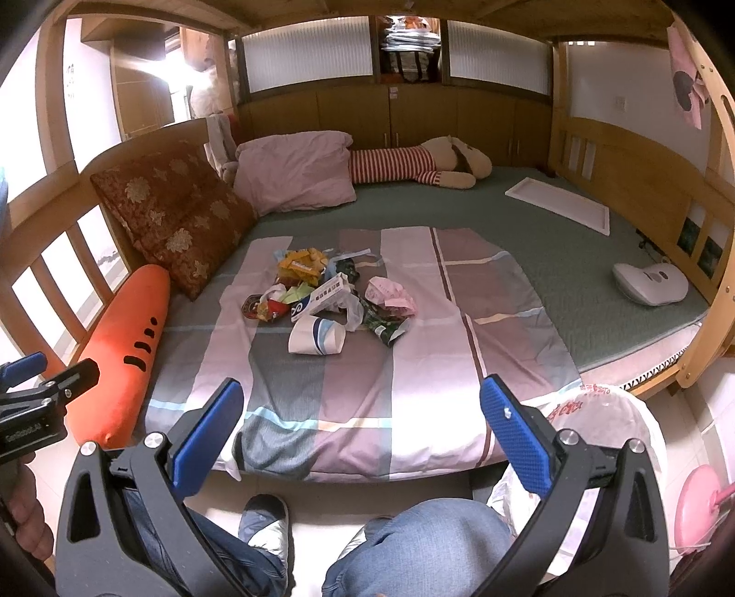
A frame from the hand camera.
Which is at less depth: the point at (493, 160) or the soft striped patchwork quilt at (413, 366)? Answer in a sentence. The point at (493, 160) and the soft striped patchwork quilt at (413, 366) differ in depth, and the closer of them is the soft striped patchwork quilt at (413, 366).
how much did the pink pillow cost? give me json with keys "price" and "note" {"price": null, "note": "can't tell the price from a photo"}
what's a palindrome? it's a word or phrase that reads the same forwards and backwards, like "level".
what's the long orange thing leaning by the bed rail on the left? a long orange cushion
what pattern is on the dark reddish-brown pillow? a pale floral pattern
